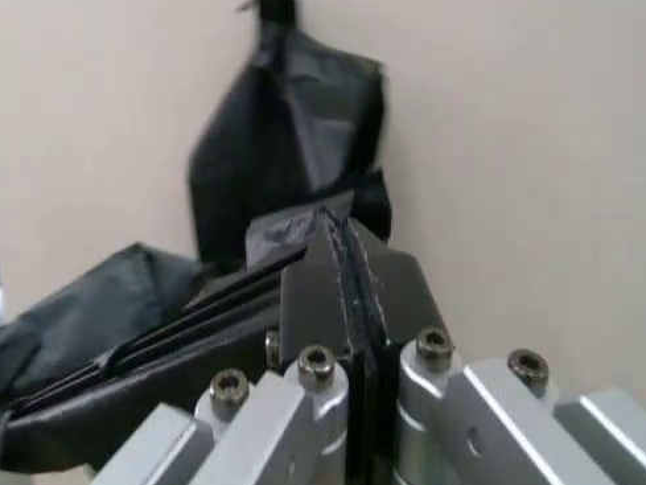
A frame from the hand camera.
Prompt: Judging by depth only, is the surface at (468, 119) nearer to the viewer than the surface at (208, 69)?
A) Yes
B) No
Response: A)

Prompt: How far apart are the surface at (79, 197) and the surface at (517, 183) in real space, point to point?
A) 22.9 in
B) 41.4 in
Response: A)

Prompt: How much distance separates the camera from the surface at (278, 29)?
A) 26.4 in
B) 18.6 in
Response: B)

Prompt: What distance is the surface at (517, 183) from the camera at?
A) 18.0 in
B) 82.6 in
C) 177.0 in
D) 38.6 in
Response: A)

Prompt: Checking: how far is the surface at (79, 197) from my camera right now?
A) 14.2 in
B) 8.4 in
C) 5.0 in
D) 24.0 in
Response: D)

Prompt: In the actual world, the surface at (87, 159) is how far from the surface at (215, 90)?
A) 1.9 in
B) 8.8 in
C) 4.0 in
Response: B)

